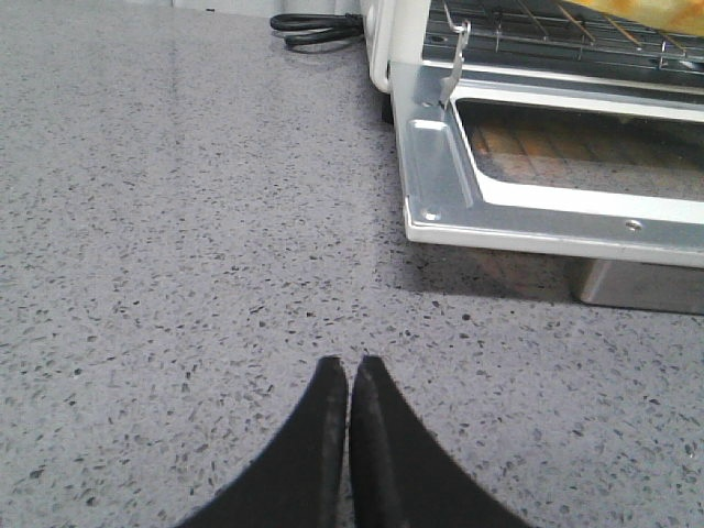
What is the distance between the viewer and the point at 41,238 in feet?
0.720

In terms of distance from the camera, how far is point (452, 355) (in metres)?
0.184

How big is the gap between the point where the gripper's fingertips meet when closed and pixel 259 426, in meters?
0.052

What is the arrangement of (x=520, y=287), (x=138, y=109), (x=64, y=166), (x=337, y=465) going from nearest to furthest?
(x=337, y=465) → (x=520, y=287) → (x=64, y=166) → (x=138, y=109)

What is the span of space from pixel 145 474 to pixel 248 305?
0.068m

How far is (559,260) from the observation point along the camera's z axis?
0.757 ft

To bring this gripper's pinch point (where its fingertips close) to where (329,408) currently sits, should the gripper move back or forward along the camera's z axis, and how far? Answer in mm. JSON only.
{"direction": "back", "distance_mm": 28}

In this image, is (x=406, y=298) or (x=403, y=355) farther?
(x=406, y=298)

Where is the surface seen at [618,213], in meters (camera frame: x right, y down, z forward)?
(0.096, -0.010, 0.197)

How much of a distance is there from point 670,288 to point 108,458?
191 mm

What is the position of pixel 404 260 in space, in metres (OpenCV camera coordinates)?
(0.021, 0.007, 0.225)

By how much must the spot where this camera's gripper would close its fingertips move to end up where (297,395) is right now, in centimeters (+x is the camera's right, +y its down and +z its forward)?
(-1.6, 1.4, 5.0)

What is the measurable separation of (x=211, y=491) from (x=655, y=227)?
166 millimetres

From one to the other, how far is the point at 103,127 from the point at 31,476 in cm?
21.5

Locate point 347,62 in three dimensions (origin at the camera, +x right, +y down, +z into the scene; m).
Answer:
(-0.005, -0.146, 0.442)

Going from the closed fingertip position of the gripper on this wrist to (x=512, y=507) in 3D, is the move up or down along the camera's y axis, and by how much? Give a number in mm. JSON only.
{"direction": "down", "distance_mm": 36}

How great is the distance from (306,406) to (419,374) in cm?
9.3

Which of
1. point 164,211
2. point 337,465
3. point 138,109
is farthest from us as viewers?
point 138,109

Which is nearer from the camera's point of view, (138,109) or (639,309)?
(639,309)

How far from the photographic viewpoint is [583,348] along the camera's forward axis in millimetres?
191

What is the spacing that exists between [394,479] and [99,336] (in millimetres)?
141

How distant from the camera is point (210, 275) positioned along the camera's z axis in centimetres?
20.9

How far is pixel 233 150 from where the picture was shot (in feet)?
0.969

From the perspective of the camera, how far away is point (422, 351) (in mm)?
185

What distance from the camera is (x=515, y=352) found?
0.614ft

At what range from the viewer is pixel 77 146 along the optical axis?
0.285 meters

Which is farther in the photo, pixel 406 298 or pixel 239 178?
pixel 239 178
